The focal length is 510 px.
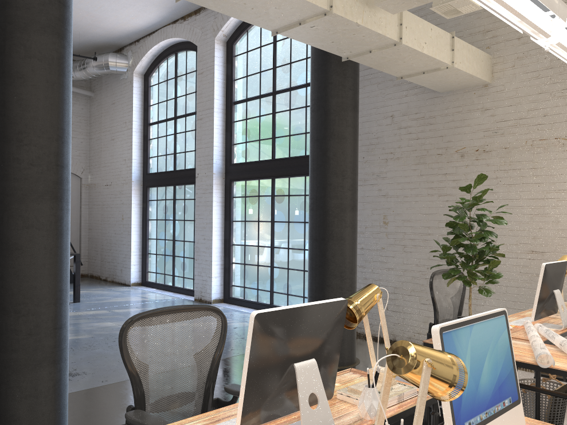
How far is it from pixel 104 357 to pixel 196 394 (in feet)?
11.1

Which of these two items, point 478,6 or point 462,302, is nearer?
point 478,6

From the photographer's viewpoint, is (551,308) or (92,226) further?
(92,226)

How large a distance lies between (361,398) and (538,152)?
13.3ft

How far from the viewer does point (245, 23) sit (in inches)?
351

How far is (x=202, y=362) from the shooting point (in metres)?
2.55

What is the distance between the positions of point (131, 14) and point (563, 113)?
7957 mm

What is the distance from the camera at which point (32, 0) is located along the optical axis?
3.16 m

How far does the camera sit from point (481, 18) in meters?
5.55

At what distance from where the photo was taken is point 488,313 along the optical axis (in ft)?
5.59

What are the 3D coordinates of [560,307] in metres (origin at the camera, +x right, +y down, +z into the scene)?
(1.99, 0.69, 3.64)

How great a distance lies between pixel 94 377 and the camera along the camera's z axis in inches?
189

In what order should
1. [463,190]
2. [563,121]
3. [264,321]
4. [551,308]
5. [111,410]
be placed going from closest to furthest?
[264,321]
[463,190]
[551,308]
[111,410]
[563,121]

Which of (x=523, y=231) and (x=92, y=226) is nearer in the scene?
(x=523, y=231)

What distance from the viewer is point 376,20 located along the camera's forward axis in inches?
158

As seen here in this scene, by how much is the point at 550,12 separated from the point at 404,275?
423 centimetres

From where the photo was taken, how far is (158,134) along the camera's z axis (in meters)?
11.1

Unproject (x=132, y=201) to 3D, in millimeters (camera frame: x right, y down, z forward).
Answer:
(-3342, -246, 11245)

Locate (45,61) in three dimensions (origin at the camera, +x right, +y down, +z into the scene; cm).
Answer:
(-149, -94, 320)

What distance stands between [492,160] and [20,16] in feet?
14.8

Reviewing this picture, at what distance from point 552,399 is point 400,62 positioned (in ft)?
10.1

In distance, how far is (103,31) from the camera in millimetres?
10740

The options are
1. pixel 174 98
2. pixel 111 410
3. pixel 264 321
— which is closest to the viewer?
pixel 264 321
